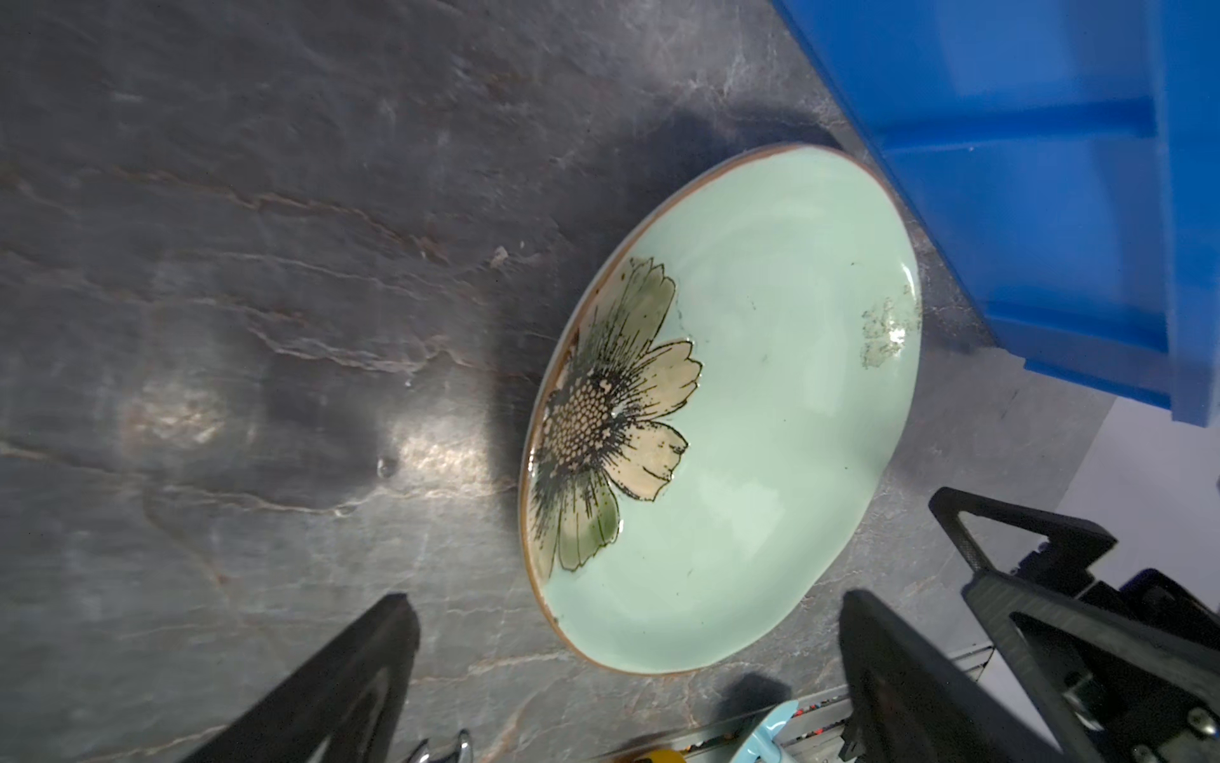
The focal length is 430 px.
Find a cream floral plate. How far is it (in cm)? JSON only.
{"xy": [722, 406], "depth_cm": 17.2}
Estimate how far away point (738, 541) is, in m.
0.205
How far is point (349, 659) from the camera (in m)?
0.074
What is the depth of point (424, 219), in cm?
10.8
